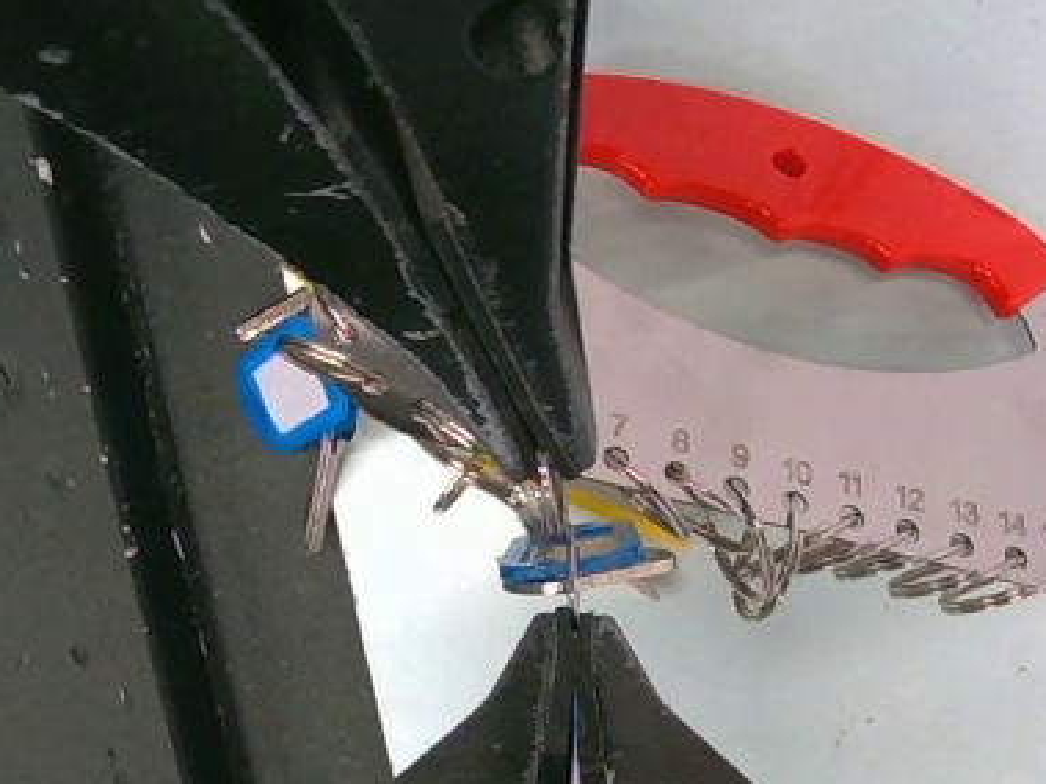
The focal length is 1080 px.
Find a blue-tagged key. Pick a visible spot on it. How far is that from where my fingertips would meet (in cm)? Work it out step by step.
Where the fingertips would meet: at (574, 634), depth ≈ 14.9 cm
Blue-tagged key: at (611, 547), depth ≈ 16.2 cm
Forward = object depth − fingertip depth = 16.2 − 14.9 = 1.3 cm
Right of the fingertips ≈ 0.5 cm
Down from the fingertips ≈ -1.2 cm
Total distance = √(forward² + right² + down²) = √(1.3² + 0.5² + (-1.2)²) = 1.8 cm
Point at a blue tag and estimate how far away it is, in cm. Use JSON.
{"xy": [291, 407], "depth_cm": 21.2}
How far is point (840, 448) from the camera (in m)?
0.175
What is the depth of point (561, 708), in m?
0.107
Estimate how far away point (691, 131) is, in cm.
20.8
